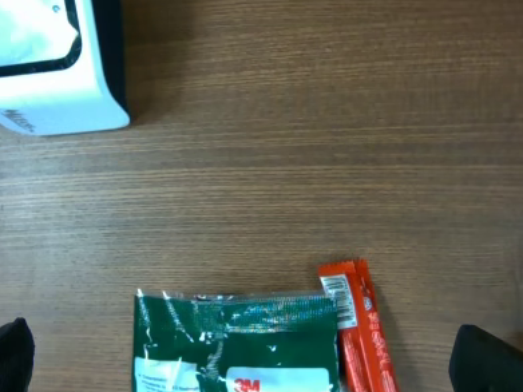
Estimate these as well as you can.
> Is the thin red crinkled plastic packet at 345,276 leftwards compared to the claw?
No.
> you need to point at the pack at 236,353 - up or down in your camera picture?
Down.
> Ignoring left-right and up-down, how far ahead of the fingers along the gripper's axis is the thin red crinkled plastic packet? Measure in cm. Round it. Spell it out.
Fifteen centimetres.
